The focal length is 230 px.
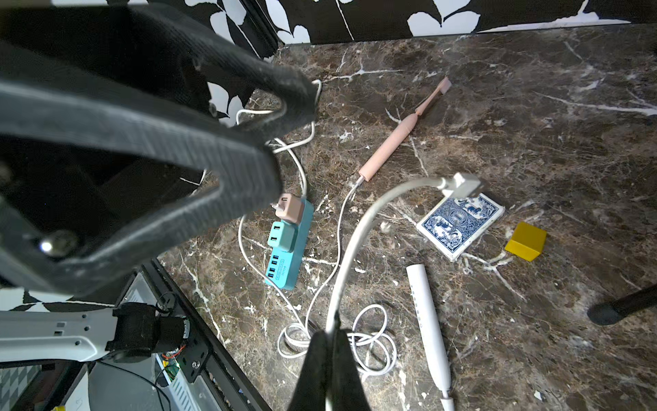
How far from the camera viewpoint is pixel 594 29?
34.0cm

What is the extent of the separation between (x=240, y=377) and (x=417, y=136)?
0.507 m

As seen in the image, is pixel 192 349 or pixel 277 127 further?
pixel 192 349

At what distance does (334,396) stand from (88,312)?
0.500m

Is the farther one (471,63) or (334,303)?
(471,63)

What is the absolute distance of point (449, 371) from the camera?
0.271 m

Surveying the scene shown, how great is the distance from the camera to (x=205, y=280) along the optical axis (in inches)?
20.71

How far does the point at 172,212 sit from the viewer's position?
65 mm

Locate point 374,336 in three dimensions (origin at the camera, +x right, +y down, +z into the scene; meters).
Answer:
(0.067, 0.157, 0.310)

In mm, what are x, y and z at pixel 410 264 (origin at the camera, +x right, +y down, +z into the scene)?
(127, 74, 344)

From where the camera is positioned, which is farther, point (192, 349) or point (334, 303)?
point (192, 349)

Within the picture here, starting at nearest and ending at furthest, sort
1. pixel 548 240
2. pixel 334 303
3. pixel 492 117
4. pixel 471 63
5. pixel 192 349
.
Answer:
pixel 334 303 < pixel 548 240 < pixel 492 117 < pixel 471 63 < pixel 192 349

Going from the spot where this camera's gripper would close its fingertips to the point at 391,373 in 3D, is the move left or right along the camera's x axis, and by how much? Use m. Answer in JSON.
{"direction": "right", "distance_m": 0.088}

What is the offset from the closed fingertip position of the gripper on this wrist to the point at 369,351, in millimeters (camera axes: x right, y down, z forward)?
(62, 137, 234)

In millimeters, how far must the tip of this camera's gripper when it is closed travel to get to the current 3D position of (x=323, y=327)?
299

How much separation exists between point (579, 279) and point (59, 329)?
2.230 ft

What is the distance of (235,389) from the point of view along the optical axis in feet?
1.317

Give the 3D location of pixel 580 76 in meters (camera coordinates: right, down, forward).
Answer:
(0.365, -0.180, 0.328)

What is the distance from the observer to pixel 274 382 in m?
0.374

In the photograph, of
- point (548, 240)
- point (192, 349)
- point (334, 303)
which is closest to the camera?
point (334, 303)

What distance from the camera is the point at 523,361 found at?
25.7 cm

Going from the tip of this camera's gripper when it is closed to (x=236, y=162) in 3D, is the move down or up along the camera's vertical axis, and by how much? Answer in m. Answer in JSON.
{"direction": "up", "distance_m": 0.062}

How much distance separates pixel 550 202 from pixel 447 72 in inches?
10.76

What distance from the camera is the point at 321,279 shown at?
39.9cm

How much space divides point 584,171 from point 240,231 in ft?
1.893

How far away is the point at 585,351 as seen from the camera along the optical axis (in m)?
0.239

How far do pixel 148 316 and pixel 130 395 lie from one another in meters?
0.227
